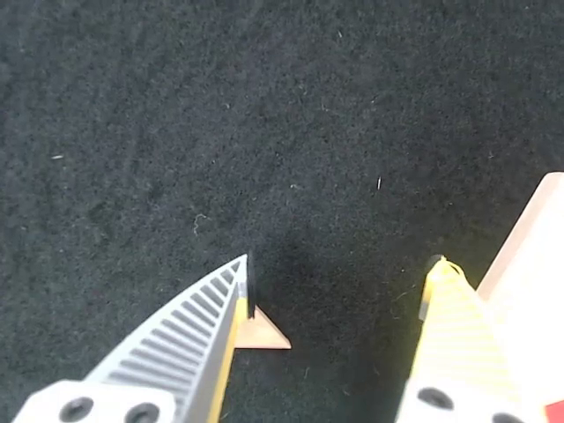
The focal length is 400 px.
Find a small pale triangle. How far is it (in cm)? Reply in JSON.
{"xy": [262, 333], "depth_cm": 14.5}
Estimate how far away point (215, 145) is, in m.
0.141
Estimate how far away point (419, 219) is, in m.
0.151
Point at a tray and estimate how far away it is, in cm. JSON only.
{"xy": [538, 256], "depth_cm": 15.2}
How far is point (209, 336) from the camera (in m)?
0.094
